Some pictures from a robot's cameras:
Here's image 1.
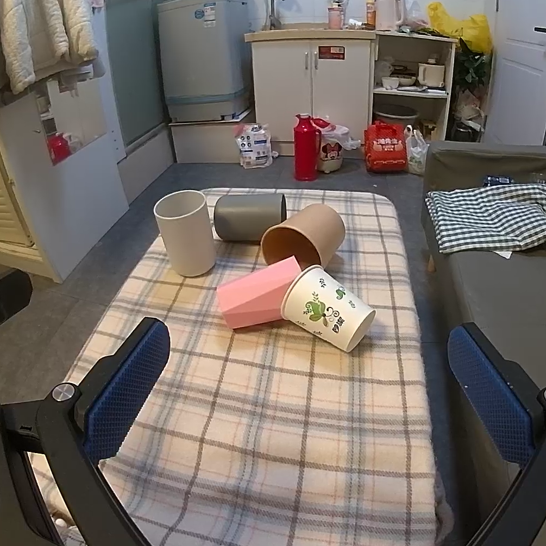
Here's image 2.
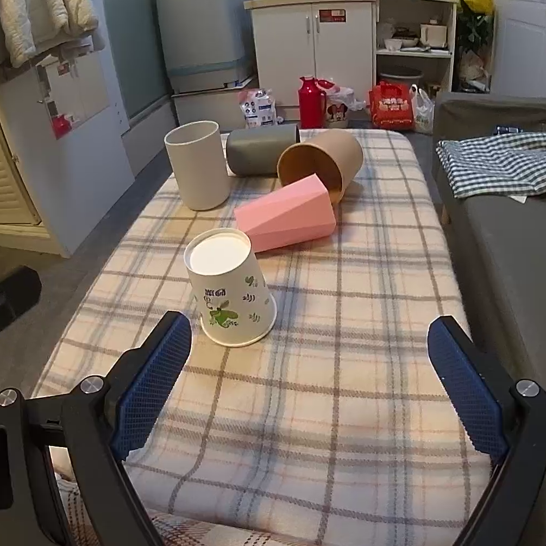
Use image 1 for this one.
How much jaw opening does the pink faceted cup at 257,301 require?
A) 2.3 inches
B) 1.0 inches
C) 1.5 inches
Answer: A
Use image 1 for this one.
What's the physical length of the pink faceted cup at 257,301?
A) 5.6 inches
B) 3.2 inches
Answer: B
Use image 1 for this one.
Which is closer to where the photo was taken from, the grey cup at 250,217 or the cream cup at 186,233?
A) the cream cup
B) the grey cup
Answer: A
